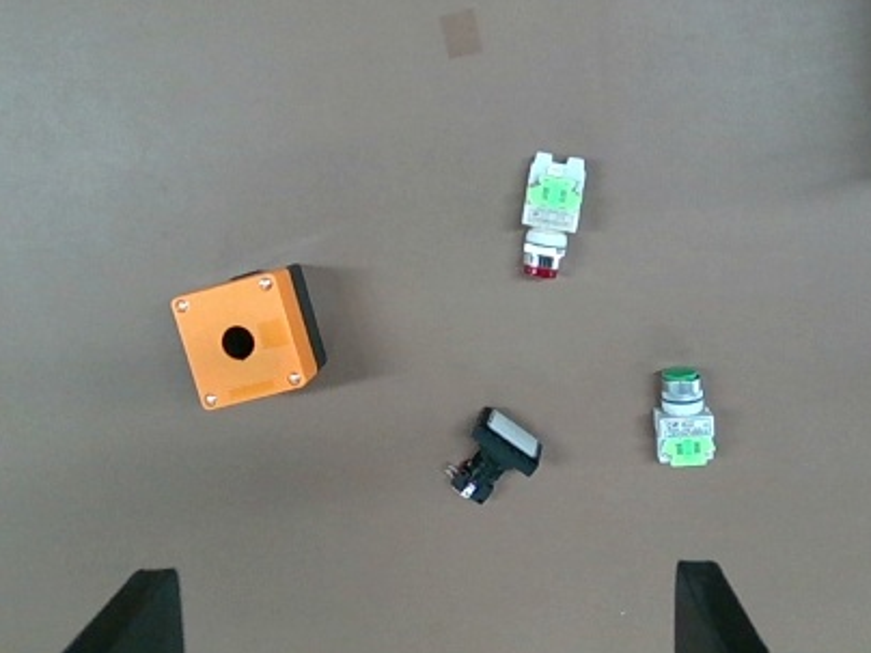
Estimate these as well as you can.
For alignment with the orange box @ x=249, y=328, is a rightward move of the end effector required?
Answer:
No
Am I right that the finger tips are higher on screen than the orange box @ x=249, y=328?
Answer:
No.
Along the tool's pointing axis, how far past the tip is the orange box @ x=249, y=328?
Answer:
Approximately 0.368 m.
